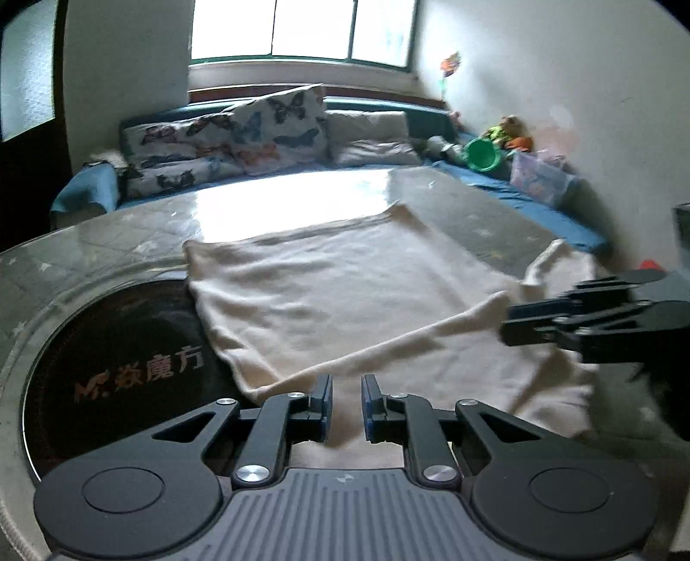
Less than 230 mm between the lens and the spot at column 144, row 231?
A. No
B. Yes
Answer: A
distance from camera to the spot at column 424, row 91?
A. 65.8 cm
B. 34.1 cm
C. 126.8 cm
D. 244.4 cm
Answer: D
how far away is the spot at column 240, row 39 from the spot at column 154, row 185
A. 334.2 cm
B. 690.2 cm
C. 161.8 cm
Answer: C
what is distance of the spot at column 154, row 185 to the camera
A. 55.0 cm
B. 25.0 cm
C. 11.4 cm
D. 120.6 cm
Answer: D
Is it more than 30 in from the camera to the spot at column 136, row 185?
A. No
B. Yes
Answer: B
